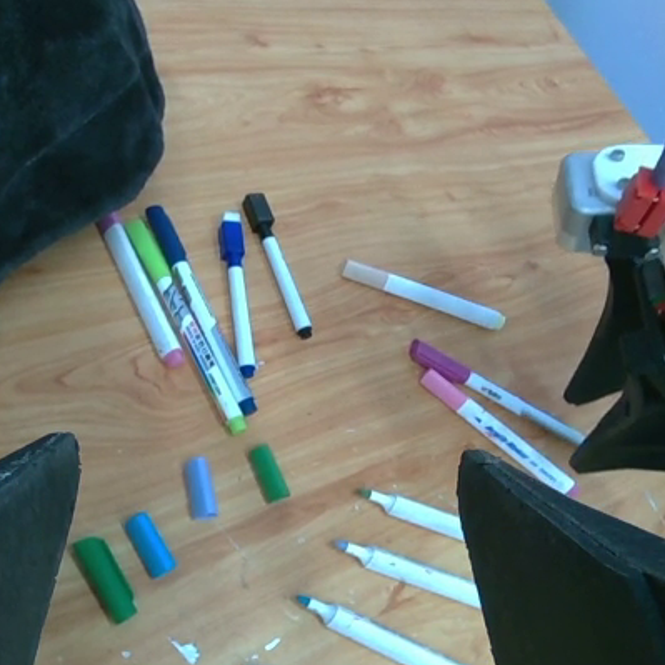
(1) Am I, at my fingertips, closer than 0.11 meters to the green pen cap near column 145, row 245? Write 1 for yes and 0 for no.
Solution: 0
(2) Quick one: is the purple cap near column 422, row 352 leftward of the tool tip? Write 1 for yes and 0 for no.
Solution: 0
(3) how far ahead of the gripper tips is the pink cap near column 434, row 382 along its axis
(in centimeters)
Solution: 18.2 centimeters
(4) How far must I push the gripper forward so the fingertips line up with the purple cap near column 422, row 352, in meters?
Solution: 0.200 meters
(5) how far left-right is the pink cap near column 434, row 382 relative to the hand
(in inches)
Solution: right 4.0 inches
